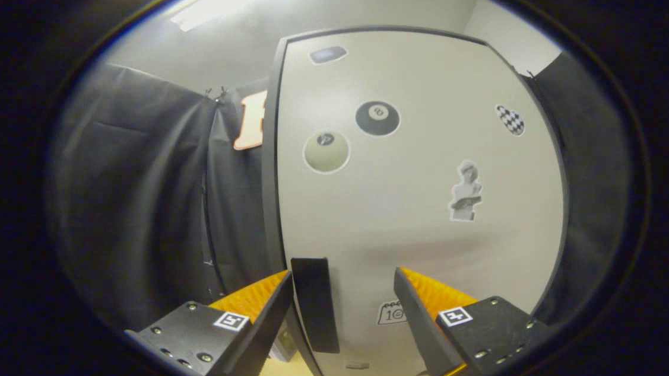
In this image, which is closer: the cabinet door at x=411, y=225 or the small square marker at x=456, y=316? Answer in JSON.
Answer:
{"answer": "small square marker"}
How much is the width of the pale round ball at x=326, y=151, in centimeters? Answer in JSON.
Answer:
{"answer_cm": 3.7}
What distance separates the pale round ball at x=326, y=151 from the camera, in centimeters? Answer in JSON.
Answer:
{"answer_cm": 15.2}
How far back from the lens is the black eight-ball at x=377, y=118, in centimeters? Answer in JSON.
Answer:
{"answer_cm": 15.1}
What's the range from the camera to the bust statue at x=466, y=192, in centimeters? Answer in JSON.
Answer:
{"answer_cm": 15.0}
